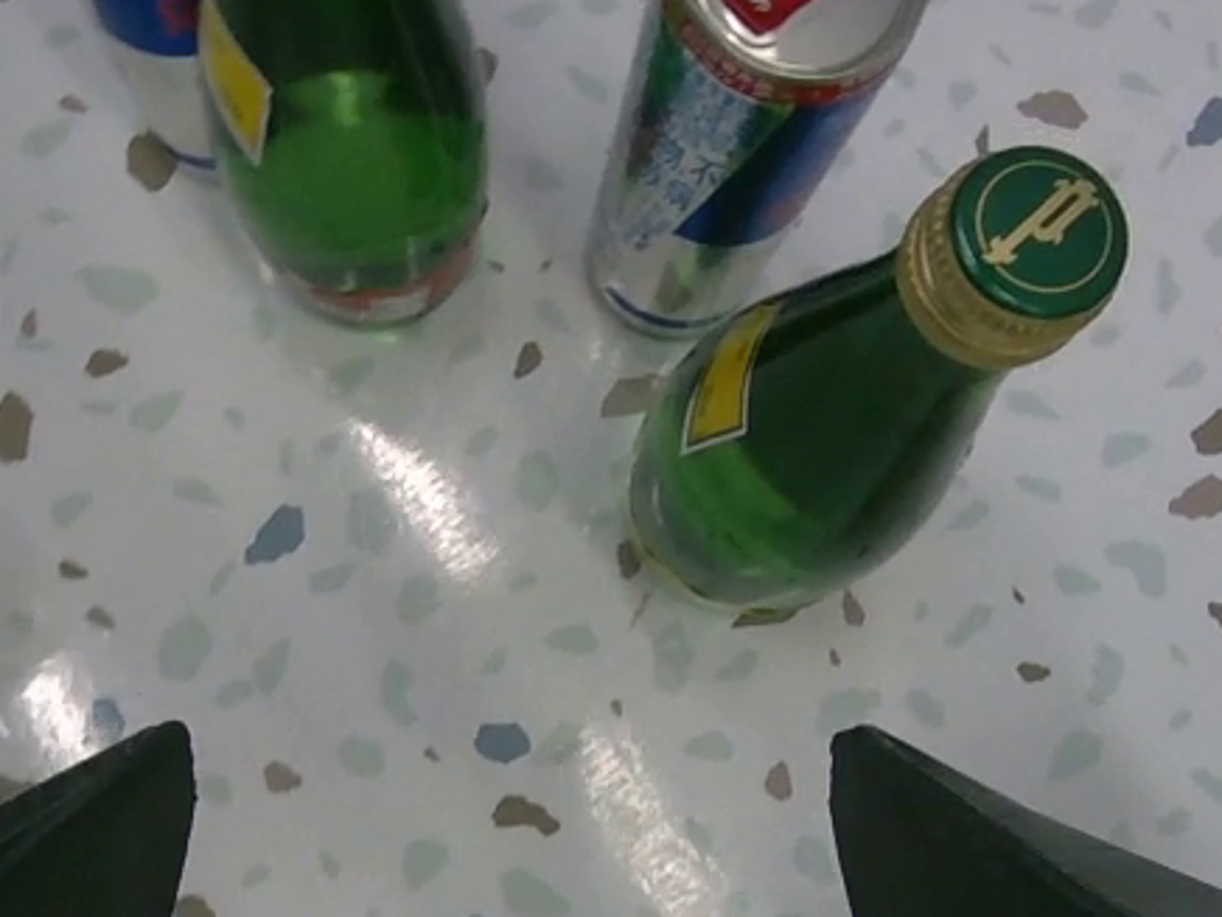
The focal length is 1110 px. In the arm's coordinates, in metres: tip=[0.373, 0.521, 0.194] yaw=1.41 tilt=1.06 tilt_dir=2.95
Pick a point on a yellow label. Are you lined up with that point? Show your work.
Yellow label: at (236, 85)
Spot straight below the gripper: (475, 789)
Gap right in the image ≈ -0.053 m
Gap up in the image ≈ 0.137 m
Image right, in the arm's axes = (cos(yaw), sin(yaw)) = (cos(1.41), sin(1.41)) = (0.160, 0.987)
Image up, in the arm's axes = (-sin(yaw), cos(yaw)) = (-0.987, 0.160)
Move = gap right · image right + gap up · image up = -0.053 · (0.160, 0.987) + 0.137 · (-0.987, 0.160) = (-0.144, -0.030) m
Target = tip + move = (0.373, 0.521) + (-0.144, -0.030) = (0.229, 0.491) m
Length of the move = √((-0.144)² + (-0.030)²) = 0.147 m
Lined up (within 0.02 m)? 0.147 ≥ 0.02, so no
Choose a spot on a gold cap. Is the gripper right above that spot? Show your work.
Gold cap: at (1010, 259)
Spot straight below the gripper: (475, 789)
Gap right in the image ≈ 0.066 m
Gap up in the image ≈ 0.064 m
Image right, in the arm's axes = (cos(yaw), sin(yaw)) = (cos(1.41), sin(1.41)) = (0.160, 0.987)
Image up, in the arm's axes = (-sin(yaw), cos(yaw)) = (-0.987, 0.160)
Move = gap right · image right + gap up · image up = 0.066 · (0.160, 0.987) + 0.064 · (-0.987, 0.160) = (-0.053, 0.075) m
Target = tip + move = (0.373, 0.521) + (-0.053, 0.075) = (0.320, 0.596) m
Length of the move = √((-0.053)² + 0.075²) = 0.092 m
Lined up (within 0.02 m)? 0.092 ≥ 0.02, so no
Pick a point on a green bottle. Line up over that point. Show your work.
Green bottle: at (811, 433)
Spot straight below the gripper: (475, 789)
Gap right in the image ≈ 0.058 m
Gap up in the image ≈ 0.061 m
Image right, in the arm's axes = (cos(yaw), sin(yaw)) = (cos(1.41), sin(1.41)) = (0.160, 0.987)
Image up, in the arm's axes = (-sin(yaw), cos(yaw)) = (-0.987, 0.160)
Move = gap right · image right + gap up · image up = 0.058 · (0.160, 0.987) + 0.061 · (-0.987, 0.160) = (-0.051, 0.067) m
Target = tip + move = (0.373, 0.521) + (-0.051, 0.067) = (0.322, 0.588) m
Length of the move = √((-0.051)² + 0.067²) = 0.084 m
Already lined up (within 0.02 m)? 0.084 ≥ 0.02, so no
